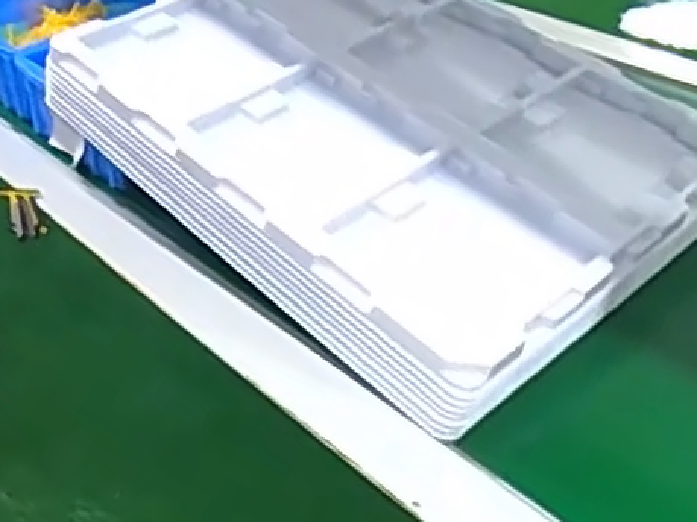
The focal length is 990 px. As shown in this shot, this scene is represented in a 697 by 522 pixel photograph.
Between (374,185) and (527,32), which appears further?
(527,32)

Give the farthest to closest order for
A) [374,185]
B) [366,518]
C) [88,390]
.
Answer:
[374,185]
[88,390]
[366,518]

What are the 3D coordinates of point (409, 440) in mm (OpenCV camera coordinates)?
(25, 82, 475)

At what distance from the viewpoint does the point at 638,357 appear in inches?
22.65

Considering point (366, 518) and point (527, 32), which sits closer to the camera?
point (366, 518)

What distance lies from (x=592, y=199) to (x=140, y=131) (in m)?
0.248

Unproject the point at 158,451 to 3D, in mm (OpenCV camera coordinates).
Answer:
(-90, 91, 469)

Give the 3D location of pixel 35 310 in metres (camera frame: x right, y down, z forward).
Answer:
(-0.172, 0.029, 0.529)

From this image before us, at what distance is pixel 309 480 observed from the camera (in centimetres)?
45.7

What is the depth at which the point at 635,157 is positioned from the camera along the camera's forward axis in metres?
0.612

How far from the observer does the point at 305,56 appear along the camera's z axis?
607 mm

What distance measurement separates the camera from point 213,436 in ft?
1.561

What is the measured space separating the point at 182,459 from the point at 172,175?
0.152 meters

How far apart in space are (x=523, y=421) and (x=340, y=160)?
0.538ft

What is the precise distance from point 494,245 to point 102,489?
22.6cm

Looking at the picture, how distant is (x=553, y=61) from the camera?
0.657 meters

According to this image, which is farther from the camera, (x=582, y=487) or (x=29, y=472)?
(x=582, y=487)

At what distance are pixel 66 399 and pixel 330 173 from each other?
0.183 meters

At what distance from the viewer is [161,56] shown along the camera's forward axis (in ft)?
1.928

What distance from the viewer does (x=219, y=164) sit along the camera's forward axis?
519mm

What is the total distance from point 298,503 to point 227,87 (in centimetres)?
24.6

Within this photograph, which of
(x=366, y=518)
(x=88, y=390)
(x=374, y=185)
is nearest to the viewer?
(x=366, y=518)

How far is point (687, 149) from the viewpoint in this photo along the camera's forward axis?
62.3 centimetres
